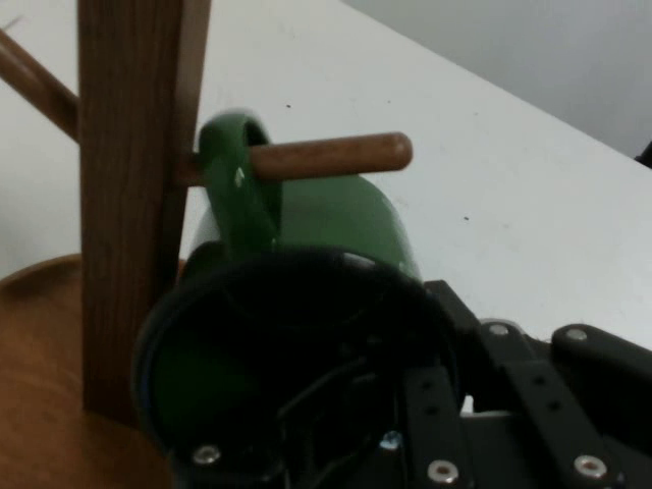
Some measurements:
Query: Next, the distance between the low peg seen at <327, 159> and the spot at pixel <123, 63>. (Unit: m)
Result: 0.049 meters
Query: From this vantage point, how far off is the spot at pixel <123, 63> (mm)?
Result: 133 millimeters
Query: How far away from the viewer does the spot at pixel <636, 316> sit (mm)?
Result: 386 millimeters
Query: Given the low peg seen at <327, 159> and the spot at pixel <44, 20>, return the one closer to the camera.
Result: The low peg seen at <327, 159>
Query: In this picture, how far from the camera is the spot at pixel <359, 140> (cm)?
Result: 14.6 centimeters
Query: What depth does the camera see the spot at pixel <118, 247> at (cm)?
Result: 17.1 centimeters
